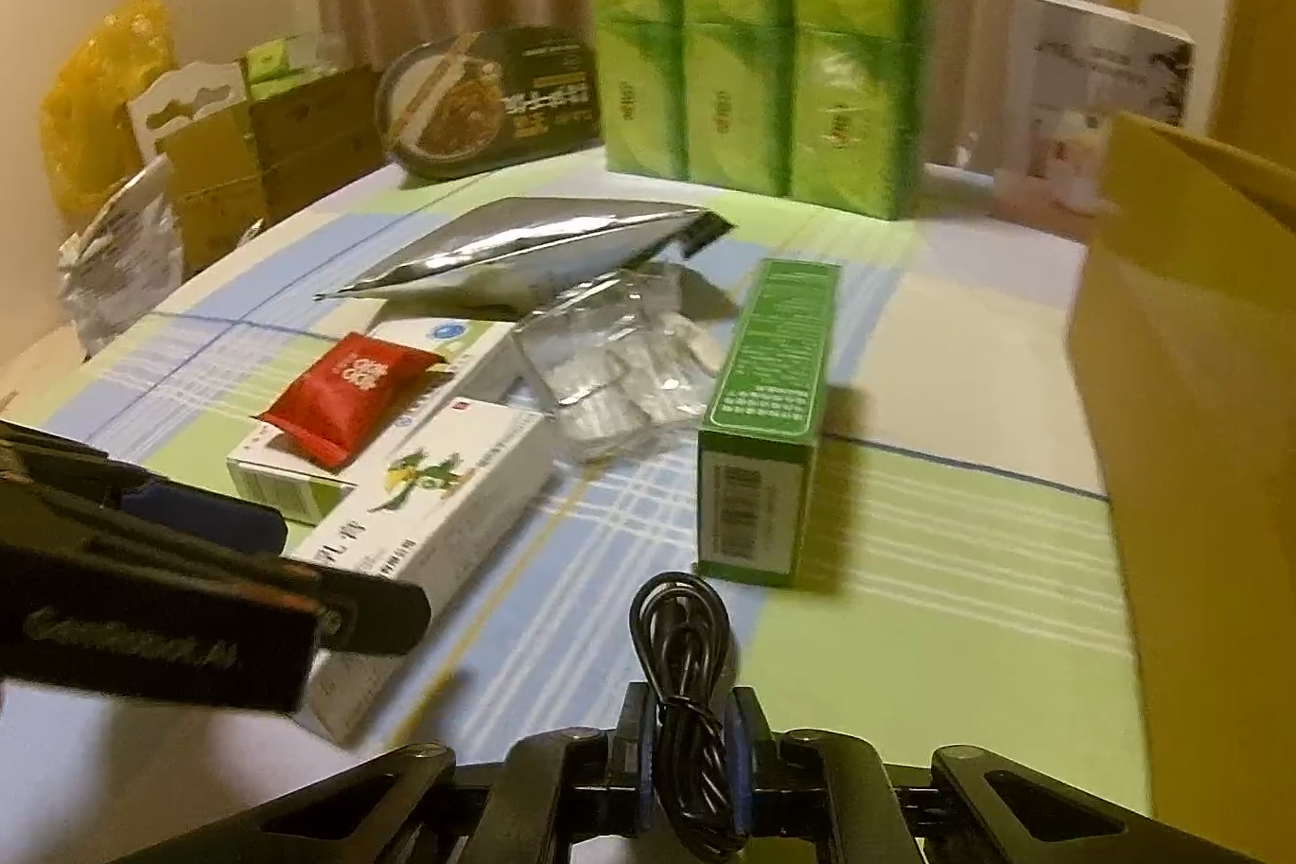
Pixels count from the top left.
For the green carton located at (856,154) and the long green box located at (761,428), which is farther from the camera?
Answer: green carton
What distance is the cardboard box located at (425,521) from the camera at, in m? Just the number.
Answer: 0.194
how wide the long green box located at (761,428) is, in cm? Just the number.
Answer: 3.0
